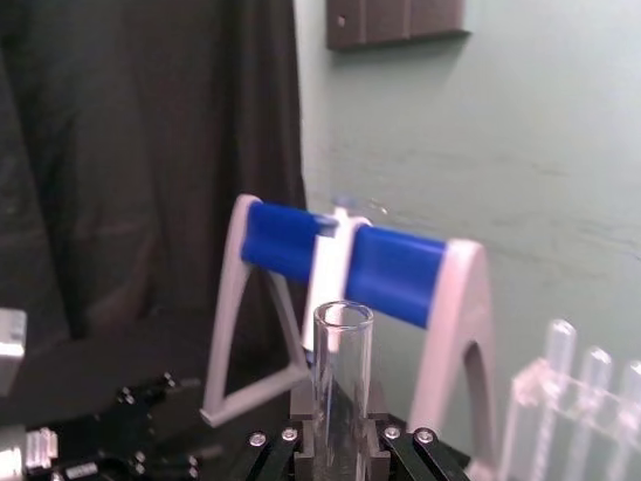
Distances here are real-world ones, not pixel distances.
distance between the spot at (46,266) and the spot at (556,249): 78.2 centimetres
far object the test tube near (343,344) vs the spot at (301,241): the spot at (301,241)
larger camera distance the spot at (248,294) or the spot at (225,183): the spot at (248,294)
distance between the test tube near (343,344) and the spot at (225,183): 79.1 centimetres
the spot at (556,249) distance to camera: 68.8 centimetres
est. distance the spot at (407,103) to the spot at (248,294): 52.2 centimetres
